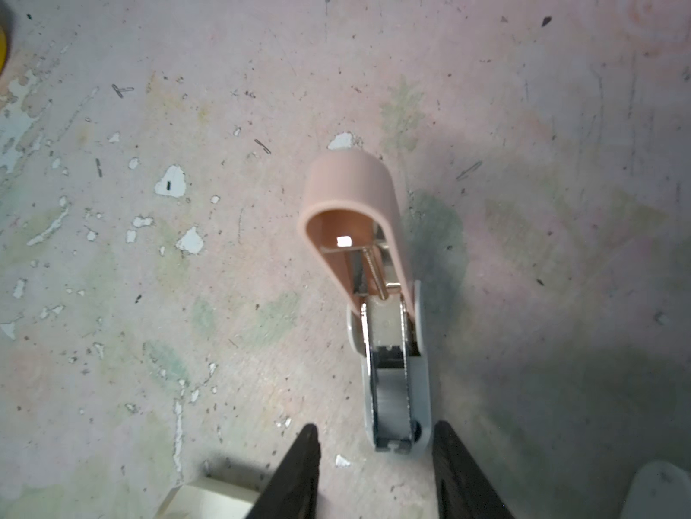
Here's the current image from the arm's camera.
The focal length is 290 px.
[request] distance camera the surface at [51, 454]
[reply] 179 mm
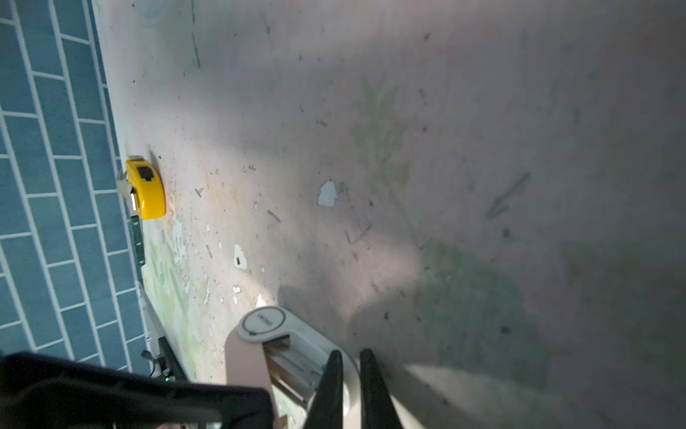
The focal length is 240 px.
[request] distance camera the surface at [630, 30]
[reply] 42 mm
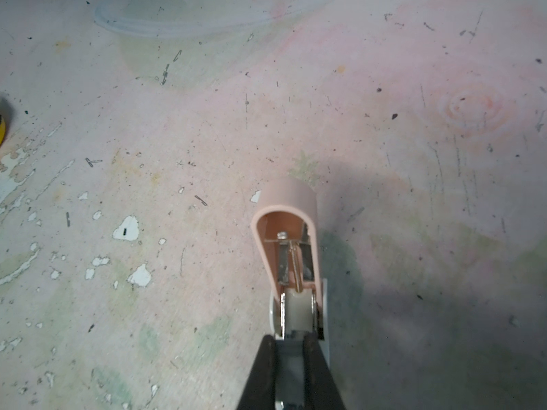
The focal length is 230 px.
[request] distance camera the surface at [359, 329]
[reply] 118 mm
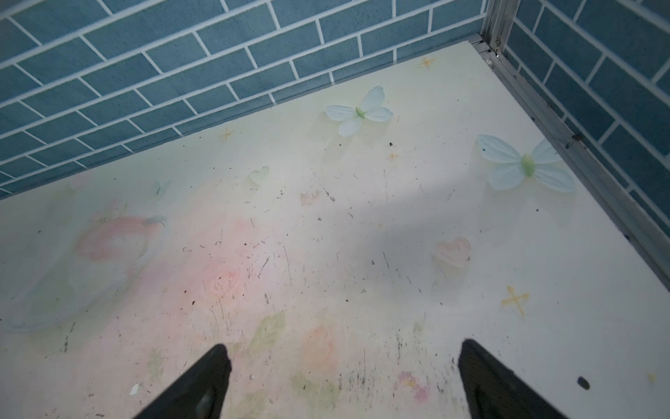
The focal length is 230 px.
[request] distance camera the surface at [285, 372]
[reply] 243 mm
